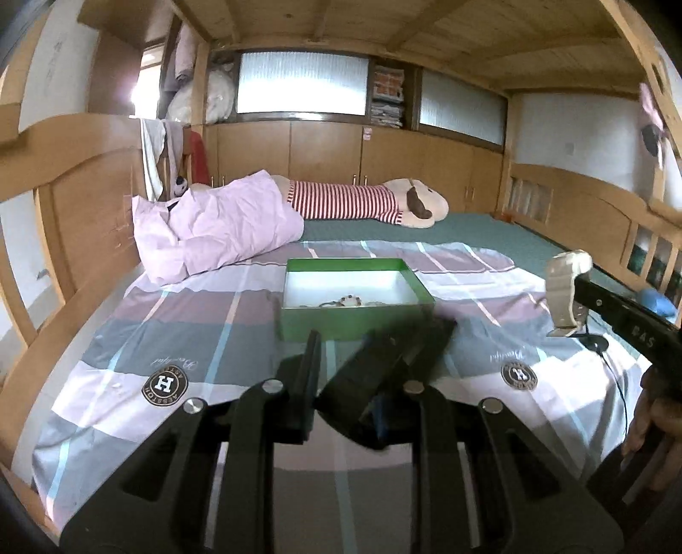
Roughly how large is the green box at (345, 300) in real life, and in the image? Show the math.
Real span: about 31.1 cm
Opposite edges: (283, 300), (434, 300)
Span in pixels = 434 - 283 = 151 px
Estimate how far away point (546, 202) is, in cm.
118.6
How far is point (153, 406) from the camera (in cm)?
26.7
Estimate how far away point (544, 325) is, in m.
0.49
